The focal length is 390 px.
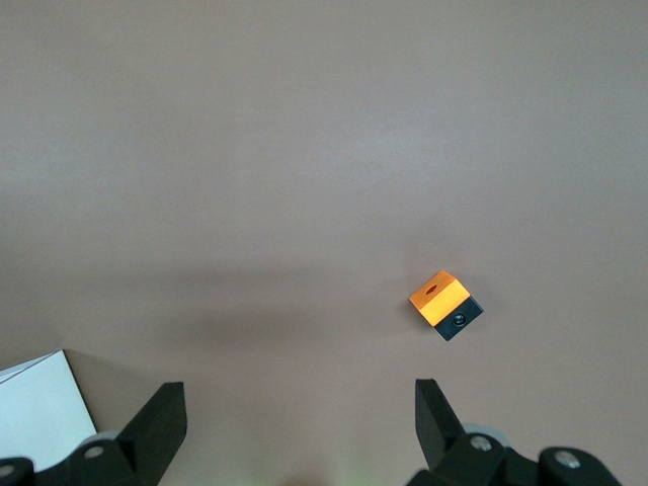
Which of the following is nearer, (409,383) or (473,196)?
(473,196)

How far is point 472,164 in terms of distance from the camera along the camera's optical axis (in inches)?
24.06

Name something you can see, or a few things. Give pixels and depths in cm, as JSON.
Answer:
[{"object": "orange block", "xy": [444, 303], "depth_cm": 56.5}]

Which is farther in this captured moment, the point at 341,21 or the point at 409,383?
the point at 409,383

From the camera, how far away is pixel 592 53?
58.7cm

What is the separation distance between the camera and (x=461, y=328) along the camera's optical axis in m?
0.570

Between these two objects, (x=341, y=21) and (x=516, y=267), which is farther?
(x=516, y=267)

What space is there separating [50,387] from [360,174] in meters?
0.587

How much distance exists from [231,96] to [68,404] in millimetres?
559

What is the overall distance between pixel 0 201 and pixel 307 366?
56.7cm

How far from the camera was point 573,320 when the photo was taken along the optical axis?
640mm

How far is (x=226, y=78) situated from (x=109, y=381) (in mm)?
539

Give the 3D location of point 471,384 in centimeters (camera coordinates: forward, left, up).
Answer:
(65.7, -24.4, -23.6)

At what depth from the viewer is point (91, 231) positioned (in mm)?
633

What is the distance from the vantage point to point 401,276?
636 millimetres

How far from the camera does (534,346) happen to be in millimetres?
647

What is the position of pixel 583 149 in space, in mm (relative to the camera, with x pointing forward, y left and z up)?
(605, -401, 149)

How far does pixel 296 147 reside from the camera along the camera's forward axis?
61.3 cm
